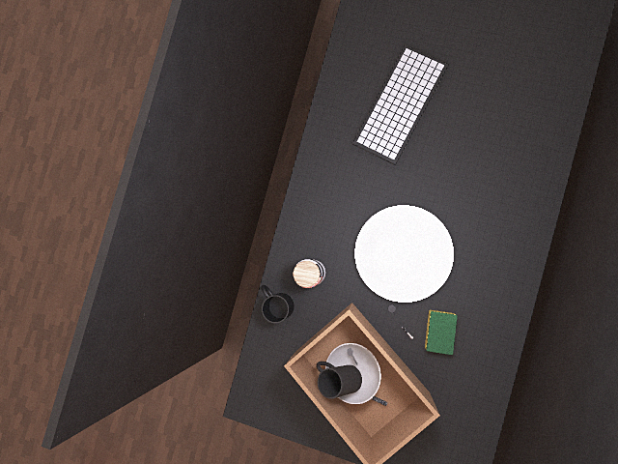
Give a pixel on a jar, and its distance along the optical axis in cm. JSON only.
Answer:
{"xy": [309, 273], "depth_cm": 105.7}

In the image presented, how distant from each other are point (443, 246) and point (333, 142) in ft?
1.33

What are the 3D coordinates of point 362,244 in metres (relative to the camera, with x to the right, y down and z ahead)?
(0.142, 0.032, 1.155)

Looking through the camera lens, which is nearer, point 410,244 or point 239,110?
point 410,244

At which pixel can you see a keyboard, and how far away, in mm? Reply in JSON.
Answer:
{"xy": [400, 104], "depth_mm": 1168}

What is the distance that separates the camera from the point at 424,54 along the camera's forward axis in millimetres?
1168

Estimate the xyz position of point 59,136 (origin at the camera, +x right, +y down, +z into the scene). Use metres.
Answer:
(-1.163, -0.443, 2.038)

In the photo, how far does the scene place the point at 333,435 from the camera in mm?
1150

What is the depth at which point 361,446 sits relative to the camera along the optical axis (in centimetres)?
101.9

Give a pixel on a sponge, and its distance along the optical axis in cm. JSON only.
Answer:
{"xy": [440, 332], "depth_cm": 109.3}

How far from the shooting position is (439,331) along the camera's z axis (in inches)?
43.06

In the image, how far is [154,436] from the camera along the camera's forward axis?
188.1 cm

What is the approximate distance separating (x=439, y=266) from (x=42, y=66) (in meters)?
2.06

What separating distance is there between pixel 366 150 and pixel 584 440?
2.674 ft

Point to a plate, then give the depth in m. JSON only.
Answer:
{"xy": [404, 253], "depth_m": 1.151}

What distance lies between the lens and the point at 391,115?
1167 millimetres

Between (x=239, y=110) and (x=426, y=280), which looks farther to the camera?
(x=239, y=110)

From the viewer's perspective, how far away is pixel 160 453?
1.87 m

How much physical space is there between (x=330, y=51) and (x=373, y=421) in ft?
3.29

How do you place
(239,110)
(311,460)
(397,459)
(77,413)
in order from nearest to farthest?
(77,413)
(397,459)
(239,110)
(311,460)

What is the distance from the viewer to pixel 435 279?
112.4 centimetres
